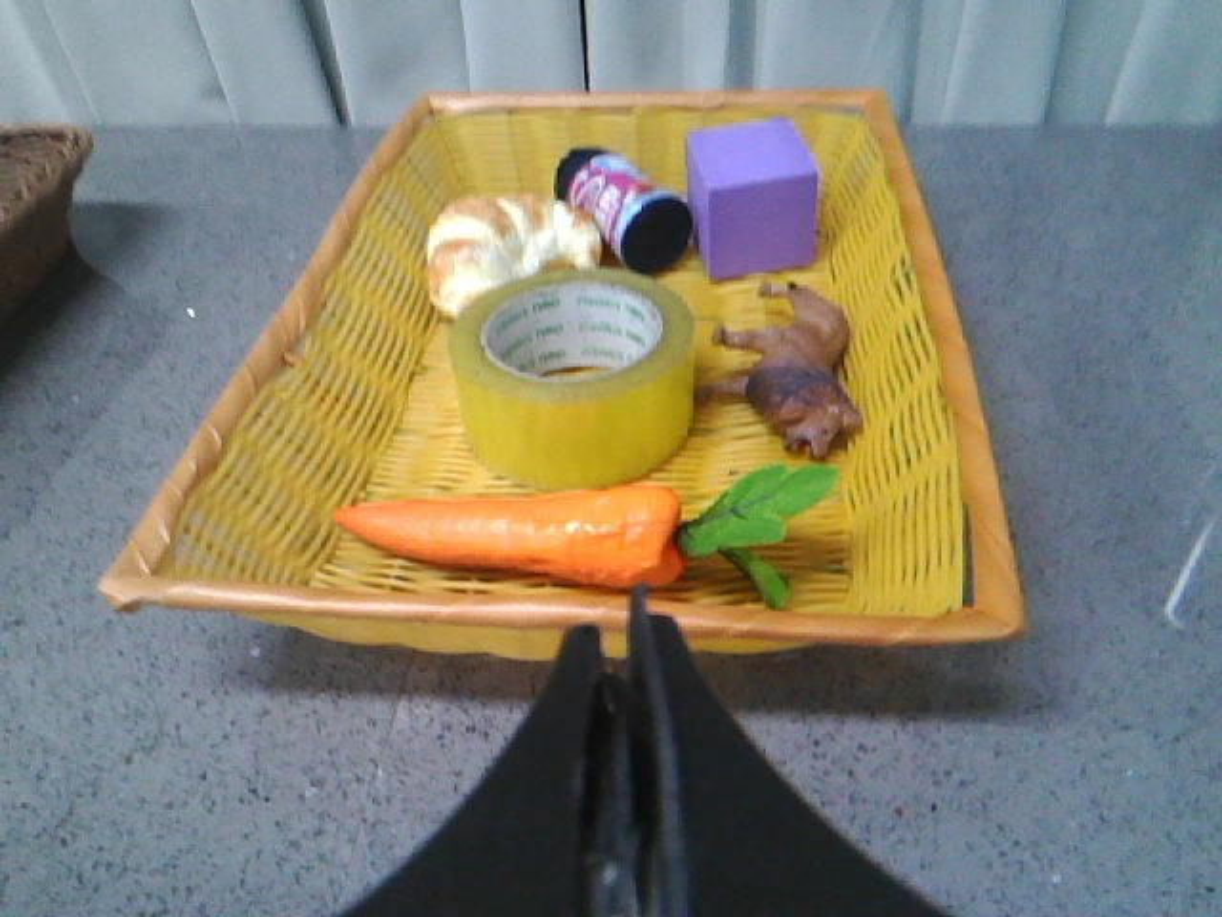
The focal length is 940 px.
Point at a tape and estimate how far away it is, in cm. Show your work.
Pixel: (596, 405)
Edges: (457, 379), (692, 379)
Apparent size = 692 - 457 = 235 px
Actual size: about 10.0 cm
Distance = focal length * actual size / apparent size = 940 * 10.0 / 235 = 40.0 cm
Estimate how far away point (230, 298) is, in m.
0.56
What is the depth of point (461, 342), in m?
0.41
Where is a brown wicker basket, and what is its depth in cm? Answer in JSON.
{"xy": [44, 157], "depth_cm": 57.3}
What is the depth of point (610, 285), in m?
0.45
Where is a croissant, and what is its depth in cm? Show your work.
Pixel: (489, 243)
Edges: (429, 266), (584, 212)
Apparent size = sqrt((584 - 429)^2 + (266 - 212)^2) = 164 px
Actual size: about 9.2 cm
Distance = focal length * actual size / apparent size = 940 * 9.2 / 164 = 52.7 cm
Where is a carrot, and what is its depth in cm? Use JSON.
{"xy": [608, 535], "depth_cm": 33.9}
